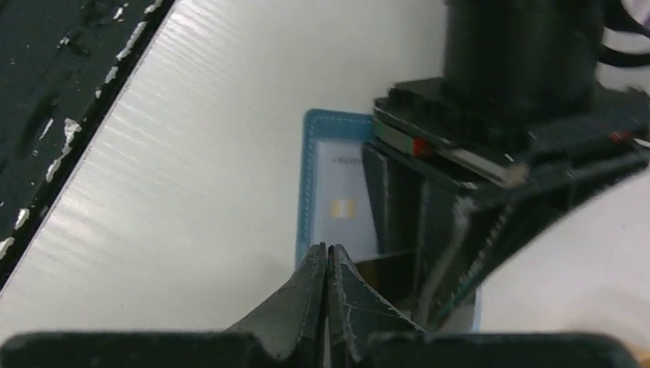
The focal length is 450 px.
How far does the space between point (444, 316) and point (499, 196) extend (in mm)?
66

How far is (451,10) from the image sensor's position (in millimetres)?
166

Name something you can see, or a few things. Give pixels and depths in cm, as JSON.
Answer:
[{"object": "pale card", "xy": [341, 198], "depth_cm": 20.7}, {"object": "card holder", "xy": [306, 174], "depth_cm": 20.1}]

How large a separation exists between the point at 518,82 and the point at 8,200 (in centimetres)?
18.5

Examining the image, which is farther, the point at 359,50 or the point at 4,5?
the point at 359,50

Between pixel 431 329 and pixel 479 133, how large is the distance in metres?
0.091

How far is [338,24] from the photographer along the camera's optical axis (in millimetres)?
202

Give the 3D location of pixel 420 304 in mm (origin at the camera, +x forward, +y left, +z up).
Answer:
(187, -40, -51)

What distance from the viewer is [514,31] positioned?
0.491 ft

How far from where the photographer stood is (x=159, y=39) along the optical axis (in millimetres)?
177

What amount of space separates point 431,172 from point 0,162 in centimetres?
15.3

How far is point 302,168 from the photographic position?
0.200 m

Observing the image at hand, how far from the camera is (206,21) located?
18.2 centimetres

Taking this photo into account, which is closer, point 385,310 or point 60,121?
point 385,310

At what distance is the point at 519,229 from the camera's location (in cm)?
17.1

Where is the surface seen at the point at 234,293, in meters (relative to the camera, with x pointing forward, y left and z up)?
(0.193, 0.039, -0.048)

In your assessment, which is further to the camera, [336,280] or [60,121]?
[60,121]

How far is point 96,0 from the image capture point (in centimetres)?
16.7
